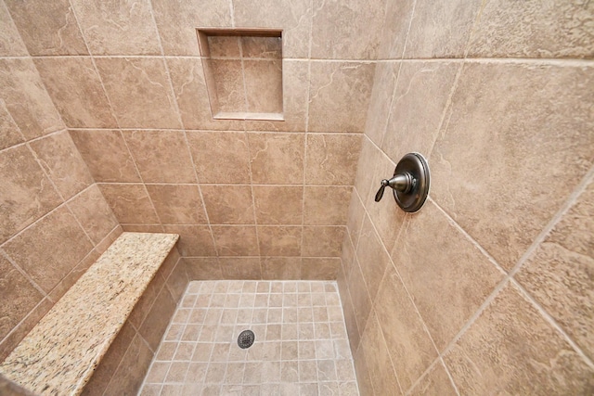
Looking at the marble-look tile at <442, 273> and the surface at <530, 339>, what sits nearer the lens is the surface at <530, 339>.
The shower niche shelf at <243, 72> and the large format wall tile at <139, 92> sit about 0.454 meters from each other.
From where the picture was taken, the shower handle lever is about 0.724 meters away.
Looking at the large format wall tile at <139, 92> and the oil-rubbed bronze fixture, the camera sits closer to the oil-rubbed bronze fixture.
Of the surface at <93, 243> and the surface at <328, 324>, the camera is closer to the surface at <93, 243>.
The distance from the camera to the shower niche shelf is 1.154 meters.
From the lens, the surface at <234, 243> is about 1.530 meters away.
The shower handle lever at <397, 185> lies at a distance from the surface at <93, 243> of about 1.440 meters.
